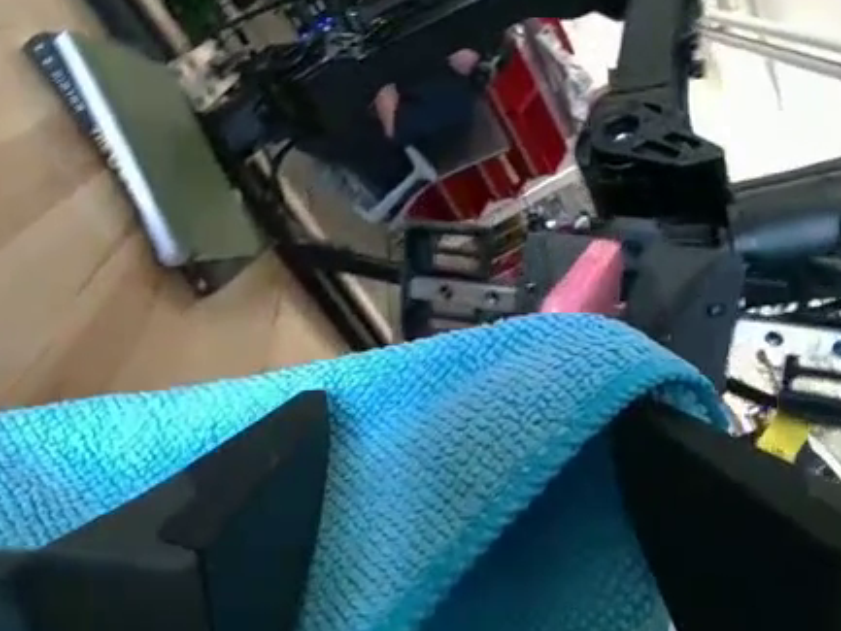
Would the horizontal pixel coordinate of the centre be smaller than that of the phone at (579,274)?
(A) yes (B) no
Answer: A
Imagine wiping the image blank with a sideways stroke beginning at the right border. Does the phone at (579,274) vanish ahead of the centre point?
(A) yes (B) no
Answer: A
